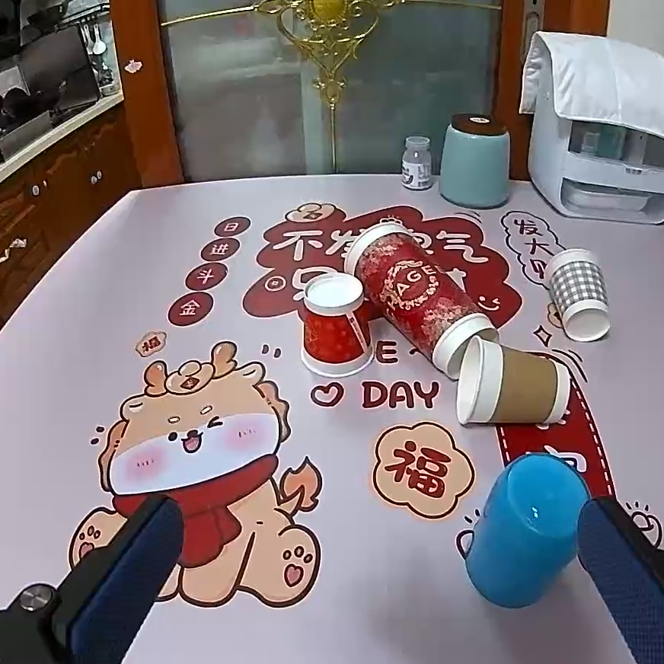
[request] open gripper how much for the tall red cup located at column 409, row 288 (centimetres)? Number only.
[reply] 7.0
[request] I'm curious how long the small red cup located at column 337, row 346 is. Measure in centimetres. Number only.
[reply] 9.8
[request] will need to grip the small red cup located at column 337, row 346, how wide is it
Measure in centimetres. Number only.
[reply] 5.8
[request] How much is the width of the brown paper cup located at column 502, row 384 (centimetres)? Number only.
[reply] 6.1
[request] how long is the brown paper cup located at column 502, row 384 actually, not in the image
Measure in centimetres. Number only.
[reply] 9.7
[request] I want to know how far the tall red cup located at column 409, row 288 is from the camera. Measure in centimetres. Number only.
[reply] 43.6
